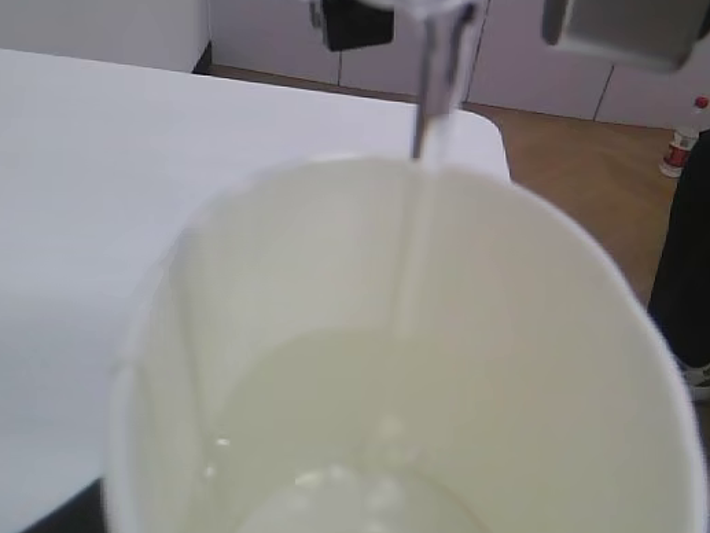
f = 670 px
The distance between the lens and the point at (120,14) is 131.4 cm.
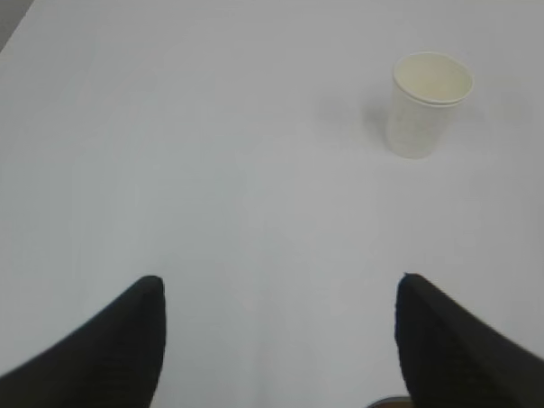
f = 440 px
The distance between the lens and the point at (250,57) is 56.0 cm.
